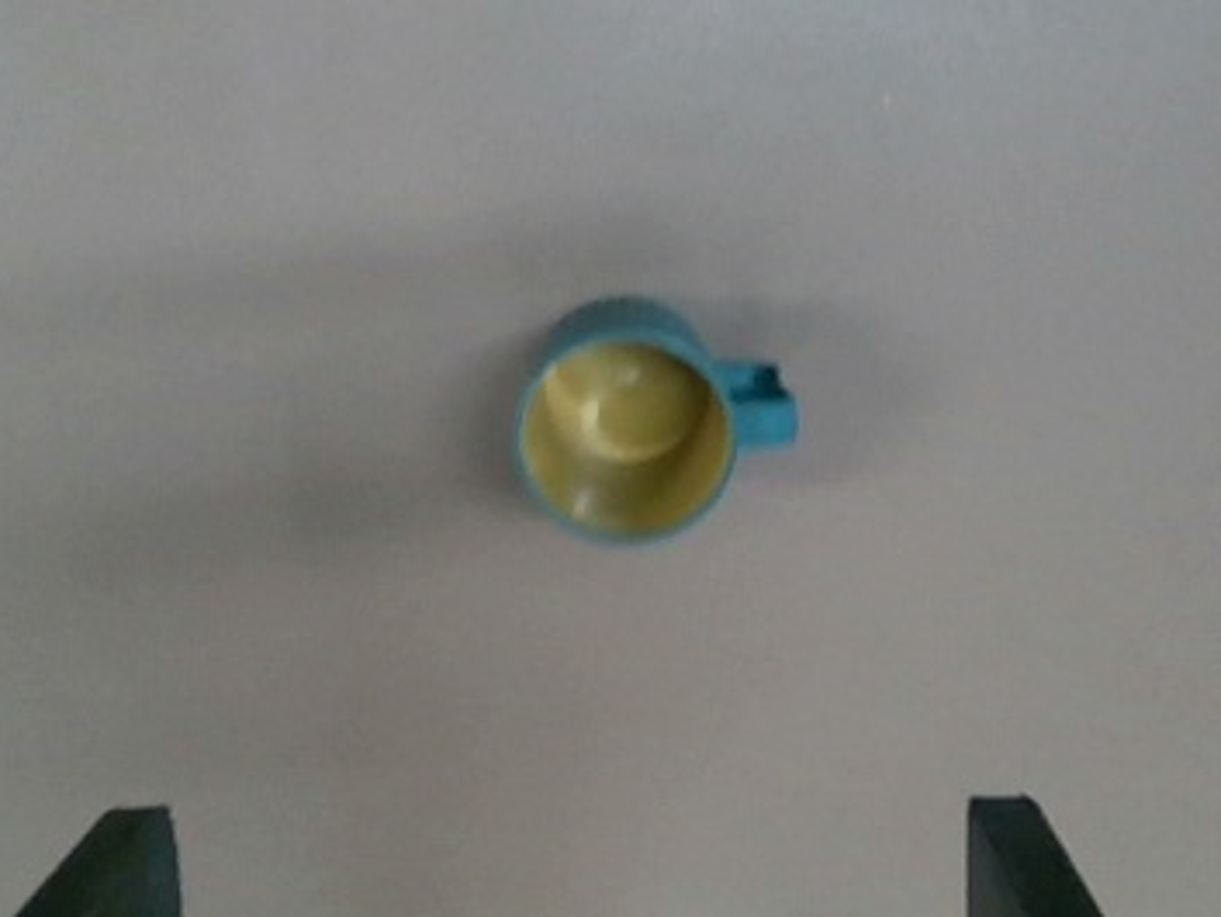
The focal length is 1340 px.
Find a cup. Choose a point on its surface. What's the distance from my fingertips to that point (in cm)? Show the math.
Where the fingertips would meet: pixel (574, 825), depth ≈ 16.4 cm
Cup: pixel (634, 427), depth ≈ 57.9 cm
Forward = object depth − fingertip depth = 57.9 − 16.4 = 41.5 cm
Right of the fingertips ≈ -0.1 cm
Down from the fingertips ≈ -2.1 cm
Total distance = √(forward² + right² + down²) = √(41.5² + (-0.1)² + (-2.1)²) = 41.6 cm
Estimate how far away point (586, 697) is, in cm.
61.7
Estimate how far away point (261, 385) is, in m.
0.587
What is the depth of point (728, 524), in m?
0.601
